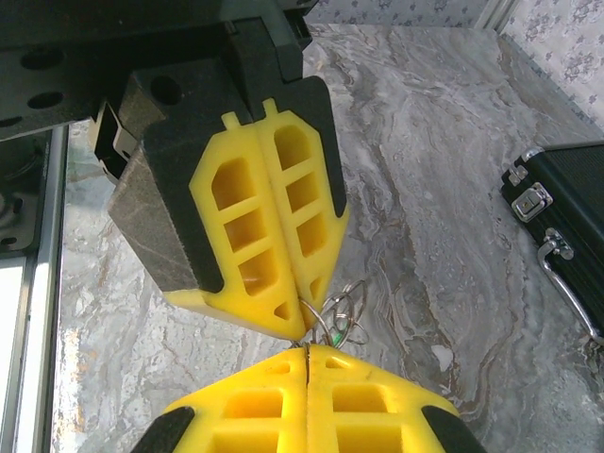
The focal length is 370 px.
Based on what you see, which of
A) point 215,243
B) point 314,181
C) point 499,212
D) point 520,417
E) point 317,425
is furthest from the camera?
point 499,212

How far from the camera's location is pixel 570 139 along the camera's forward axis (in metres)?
0.531

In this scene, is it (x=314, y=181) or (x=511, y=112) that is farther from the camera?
(x=511, y=112)

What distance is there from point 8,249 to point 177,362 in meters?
0.165

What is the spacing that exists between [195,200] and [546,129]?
1.994ft

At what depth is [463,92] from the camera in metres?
0.548

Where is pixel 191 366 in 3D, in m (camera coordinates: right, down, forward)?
(-0.083, 0.103, 0.271)

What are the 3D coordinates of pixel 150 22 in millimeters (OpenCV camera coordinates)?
(-29, -39, 70)

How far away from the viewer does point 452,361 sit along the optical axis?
12.18 inches

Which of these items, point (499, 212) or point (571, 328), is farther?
point (499, 212)

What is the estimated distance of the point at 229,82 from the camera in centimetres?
8.5

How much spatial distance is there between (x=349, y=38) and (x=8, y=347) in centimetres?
57.3

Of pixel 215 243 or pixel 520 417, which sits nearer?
pixel 215 243

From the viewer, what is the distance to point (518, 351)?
1.067ft

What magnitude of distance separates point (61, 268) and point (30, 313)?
0.130ft

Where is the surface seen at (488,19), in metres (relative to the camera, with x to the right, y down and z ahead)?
(0.360, -0.404, 0.710)

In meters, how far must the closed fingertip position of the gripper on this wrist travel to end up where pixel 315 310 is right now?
0.018

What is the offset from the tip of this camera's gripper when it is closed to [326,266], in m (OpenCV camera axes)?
(0.006, -0.024, 0.015)

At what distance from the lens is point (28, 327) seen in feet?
0.879

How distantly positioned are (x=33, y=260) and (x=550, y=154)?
499 mm

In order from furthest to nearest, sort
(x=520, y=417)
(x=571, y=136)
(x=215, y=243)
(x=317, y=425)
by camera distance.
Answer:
(x=571, y=136) > (x=520, y=417) > (x=215, y=243) > (x=317, y=425)

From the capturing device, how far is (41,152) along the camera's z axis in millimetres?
342

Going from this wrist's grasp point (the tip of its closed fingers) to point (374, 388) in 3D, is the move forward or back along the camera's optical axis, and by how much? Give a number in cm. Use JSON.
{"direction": "back", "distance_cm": 2.2}

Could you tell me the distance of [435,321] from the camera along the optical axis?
0.328 metres

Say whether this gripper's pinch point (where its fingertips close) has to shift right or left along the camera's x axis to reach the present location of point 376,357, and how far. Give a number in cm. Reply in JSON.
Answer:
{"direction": "right", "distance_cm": 5.8}

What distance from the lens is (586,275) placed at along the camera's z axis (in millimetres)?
346

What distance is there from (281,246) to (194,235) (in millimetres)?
26
